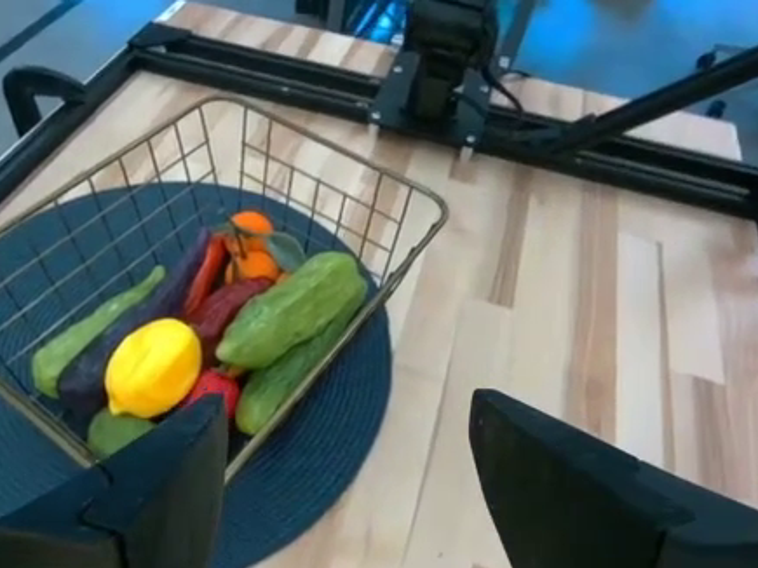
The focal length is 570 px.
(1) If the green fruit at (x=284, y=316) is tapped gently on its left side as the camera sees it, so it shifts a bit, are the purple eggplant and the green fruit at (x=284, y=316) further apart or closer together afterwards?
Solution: Further apart.
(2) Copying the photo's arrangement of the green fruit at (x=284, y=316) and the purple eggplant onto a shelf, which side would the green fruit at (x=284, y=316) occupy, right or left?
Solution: Right.
